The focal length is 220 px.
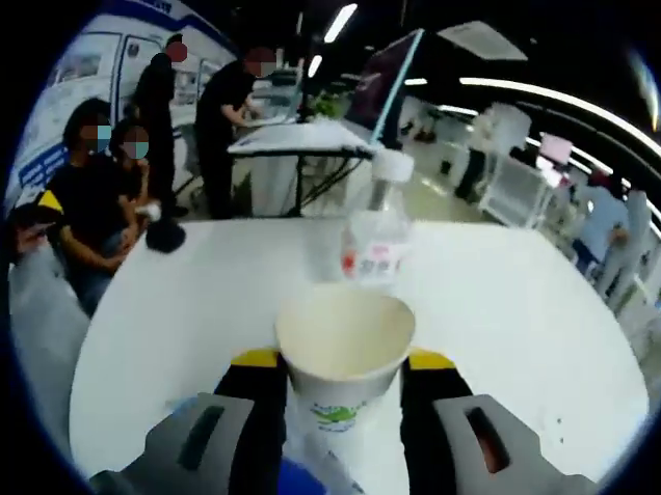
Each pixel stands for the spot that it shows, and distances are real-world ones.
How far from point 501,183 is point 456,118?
11.068 ft

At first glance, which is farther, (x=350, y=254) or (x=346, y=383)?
(x=350, y=254)

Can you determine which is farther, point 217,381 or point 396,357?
point 217,381

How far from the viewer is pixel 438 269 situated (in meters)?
0.327

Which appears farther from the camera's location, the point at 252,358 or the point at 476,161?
the point at 476,161

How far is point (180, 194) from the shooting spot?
2.306 m

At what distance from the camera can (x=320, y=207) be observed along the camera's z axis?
200.1 centimetres

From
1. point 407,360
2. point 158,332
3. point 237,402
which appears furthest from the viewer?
point 158,332

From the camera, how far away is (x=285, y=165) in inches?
59.10

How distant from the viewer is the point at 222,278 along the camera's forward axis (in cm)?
27.1

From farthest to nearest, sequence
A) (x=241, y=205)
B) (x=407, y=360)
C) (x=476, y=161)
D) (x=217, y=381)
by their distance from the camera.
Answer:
(x=476, y=161), (x=241, y=205), (x=217, y=381), (x=407, y=360)

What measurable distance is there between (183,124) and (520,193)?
141.05 inches

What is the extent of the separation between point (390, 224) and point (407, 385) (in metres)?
0.125

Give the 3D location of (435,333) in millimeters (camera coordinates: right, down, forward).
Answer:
(125, 103, 227)

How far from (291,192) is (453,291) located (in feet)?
4.912

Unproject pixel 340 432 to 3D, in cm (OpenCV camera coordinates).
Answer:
(0.4, 10.9, 9.7)

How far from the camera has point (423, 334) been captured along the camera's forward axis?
0.225m

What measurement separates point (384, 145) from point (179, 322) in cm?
41.3

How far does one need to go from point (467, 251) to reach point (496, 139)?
3045 mm

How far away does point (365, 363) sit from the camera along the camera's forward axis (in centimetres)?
7.1

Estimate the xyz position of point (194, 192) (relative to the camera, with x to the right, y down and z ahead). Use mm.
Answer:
(-1713, -698, 2342)

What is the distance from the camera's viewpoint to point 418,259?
0.343m

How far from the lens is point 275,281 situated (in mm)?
278
